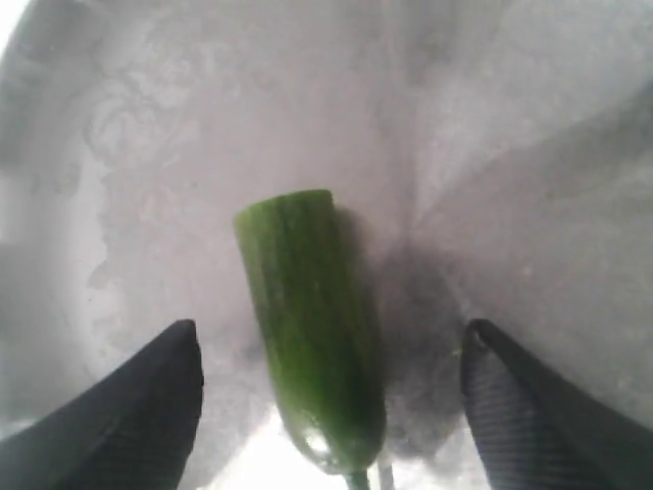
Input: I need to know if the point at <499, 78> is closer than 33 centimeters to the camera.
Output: yes
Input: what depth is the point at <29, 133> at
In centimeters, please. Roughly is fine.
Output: 17 centimeters
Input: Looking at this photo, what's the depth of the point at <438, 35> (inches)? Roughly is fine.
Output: 6 inches
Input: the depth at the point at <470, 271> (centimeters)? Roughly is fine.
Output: 14 centimeters
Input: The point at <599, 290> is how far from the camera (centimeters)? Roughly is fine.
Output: 13 centimeters
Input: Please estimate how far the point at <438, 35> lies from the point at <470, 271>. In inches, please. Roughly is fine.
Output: 3 inches
